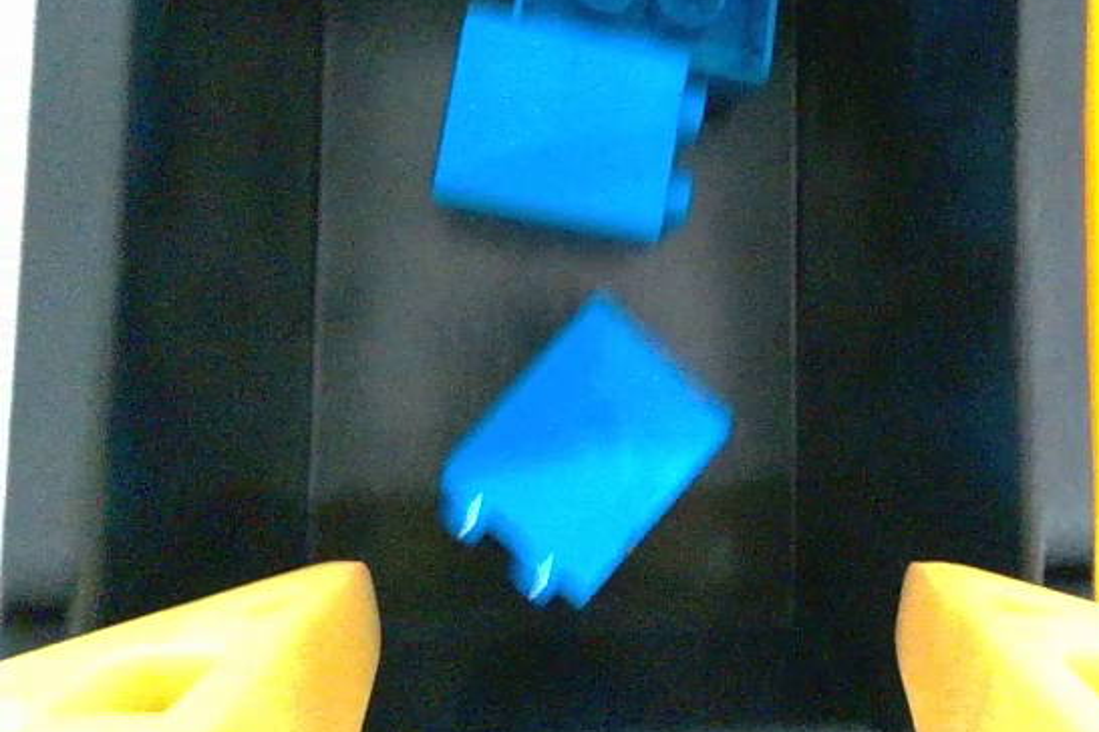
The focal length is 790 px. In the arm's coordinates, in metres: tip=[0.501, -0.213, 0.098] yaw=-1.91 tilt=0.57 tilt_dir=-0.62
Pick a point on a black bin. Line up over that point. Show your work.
Black bin: at (222, 226)
Going straight down, the gripper lands at: (599, 546)
Gap right in the image: about -0.057 m
Gap up in the image: about 0.049 m
Image right, in the arm's axes = (cos(yaw), sin(yaw)) = (cos(-1.91), sin(-1.91)) = (-0.333, -0.943)
Image up, in the arm's axes = (-sin(yaw), cos(yaw)) = (0.943, -0.333)
Move = gap right * image right + gap up * image up = -0.057 * (-0.333, -0.943) + 0.049 * (0.943, -0.333) = (0.065, 0.037) m
Target = tip + move = (0.501, -0.213) + (0.065, 0.037) = (0.566, -0.176) m
Distance to move = sqrt(0.065^2 + 0.037^2) = 0.075 m
Lined up to begin with (within 0.02 m)? 0.075 >= 0.02, so no
